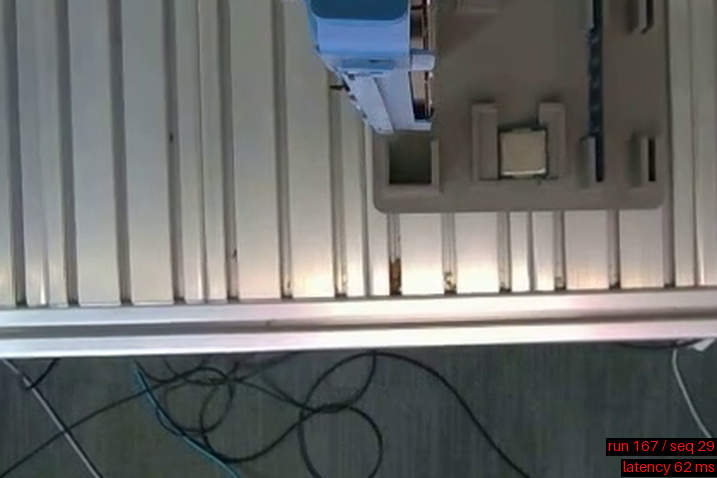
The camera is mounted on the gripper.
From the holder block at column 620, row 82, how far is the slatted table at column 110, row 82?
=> 37.1 centimetres
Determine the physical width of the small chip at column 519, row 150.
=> 3.3 centimetres
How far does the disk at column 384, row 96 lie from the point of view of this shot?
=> 18.2 centimetres
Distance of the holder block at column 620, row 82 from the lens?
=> 48.1 centimetres
